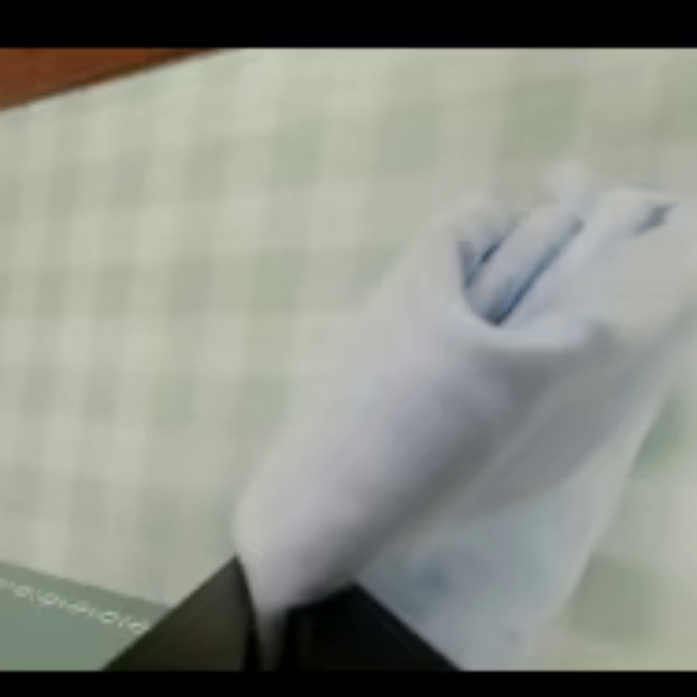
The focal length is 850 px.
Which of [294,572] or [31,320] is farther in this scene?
[31,320]

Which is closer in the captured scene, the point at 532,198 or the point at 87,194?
the point at 532,198

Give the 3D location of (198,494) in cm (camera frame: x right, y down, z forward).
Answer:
(-10.2, 10.0, 56.7)

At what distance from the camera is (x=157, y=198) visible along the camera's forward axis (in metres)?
0.63

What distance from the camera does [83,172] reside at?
0.68 meters

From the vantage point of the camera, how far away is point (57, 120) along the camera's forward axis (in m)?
0.71

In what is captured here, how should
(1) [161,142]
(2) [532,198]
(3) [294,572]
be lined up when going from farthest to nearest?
(1) [161,142]
(2) [532,198]
(3) [294,572]

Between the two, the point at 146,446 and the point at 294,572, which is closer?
the point at 294,572

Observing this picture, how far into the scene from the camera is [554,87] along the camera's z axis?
0.47 metres

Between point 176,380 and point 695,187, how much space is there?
34.5 cm

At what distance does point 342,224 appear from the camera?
52.9 centimetres

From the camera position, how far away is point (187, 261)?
0.60 metres

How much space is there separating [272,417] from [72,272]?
243 millimetres

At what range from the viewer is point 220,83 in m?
0.61

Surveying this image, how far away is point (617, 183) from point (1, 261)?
1.719 ft

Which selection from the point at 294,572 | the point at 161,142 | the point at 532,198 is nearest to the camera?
the point at 294,572

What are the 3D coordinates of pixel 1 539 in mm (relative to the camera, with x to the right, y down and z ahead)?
(-290, 159, 681)

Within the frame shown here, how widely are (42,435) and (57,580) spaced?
117 mm

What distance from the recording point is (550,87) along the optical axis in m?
0.47

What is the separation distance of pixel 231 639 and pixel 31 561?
58.1 cm

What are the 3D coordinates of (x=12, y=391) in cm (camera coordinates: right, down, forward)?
(-28.4, 3.5, 69.8)

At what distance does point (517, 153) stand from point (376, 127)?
0.10 metres

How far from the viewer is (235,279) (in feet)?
1.88
